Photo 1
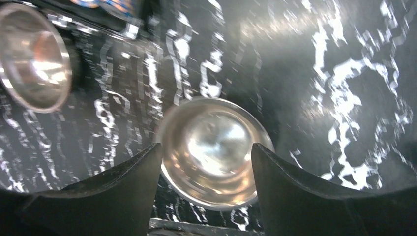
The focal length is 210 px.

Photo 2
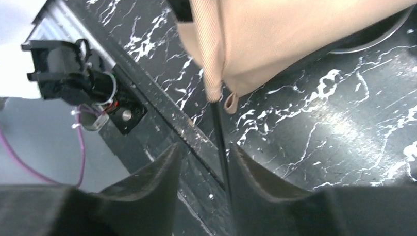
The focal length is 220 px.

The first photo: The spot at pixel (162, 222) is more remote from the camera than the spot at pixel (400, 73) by sixteen centimetres.
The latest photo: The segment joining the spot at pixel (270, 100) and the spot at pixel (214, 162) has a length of thirteen centimetres.
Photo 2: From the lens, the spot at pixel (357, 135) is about twenty-nine centimetres away.
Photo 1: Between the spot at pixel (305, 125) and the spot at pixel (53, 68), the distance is thirty-six centimetres.
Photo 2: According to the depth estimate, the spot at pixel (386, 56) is twenty-nine centimetres from the camera.
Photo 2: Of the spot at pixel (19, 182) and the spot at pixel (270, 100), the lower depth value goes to the spot at pixel (270, 100).
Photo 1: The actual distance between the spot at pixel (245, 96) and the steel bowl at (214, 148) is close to seven centimetres.
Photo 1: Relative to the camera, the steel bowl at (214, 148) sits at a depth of twenty-six centimetres.
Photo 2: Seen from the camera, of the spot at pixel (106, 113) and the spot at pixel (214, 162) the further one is the spot at pixel (106, 113).
